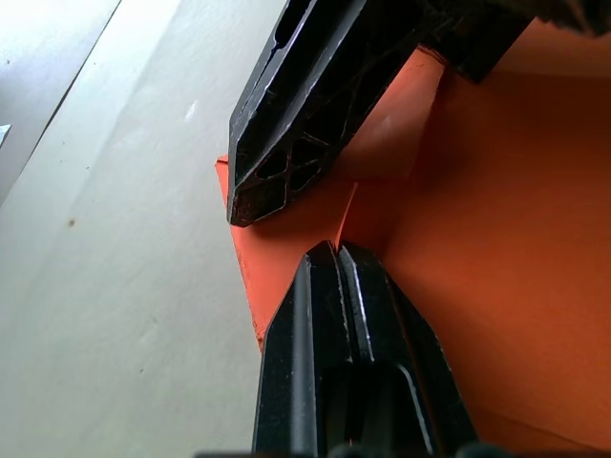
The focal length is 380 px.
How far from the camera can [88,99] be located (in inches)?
7.89

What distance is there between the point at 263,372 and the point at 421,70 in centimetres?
9.7

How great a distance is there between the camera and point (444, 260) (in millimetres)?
89

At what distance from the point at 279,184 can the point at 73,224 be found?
113 millimetres

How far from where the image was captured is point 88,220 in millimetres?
160

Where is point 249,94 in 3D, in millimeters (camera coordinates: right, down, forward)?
(-14, -33, 94)

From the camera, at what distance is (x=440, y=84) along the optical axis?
0.107 meters

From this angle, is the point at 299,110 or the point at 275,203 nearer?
the point at 299,110

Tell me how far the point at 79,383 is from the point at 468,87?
5.99 inches

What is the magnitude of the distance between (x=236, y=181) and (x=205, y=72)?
0.309 ft

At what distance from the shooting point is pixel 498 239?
86mm

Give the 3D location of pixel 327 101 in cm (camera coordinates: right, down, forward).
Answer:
(0.5, -2.8, 8.3)

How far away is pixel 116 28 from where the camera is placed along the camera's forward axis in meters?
0.217

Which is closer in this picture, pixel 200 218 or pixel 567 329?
pixel 567 329

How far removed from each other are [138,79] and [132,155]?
0.157 ft

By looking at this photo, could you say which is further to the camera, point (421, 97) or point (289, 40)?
point (421, 97)

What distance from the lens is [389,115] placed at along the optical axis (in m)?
0.109

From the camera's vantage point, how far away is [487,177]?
0.304 feet

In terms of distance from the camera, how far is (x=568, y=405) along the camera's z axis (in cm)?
7.1

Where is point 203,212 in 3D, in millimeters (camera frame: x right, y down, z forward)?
(-36, -6, 133)
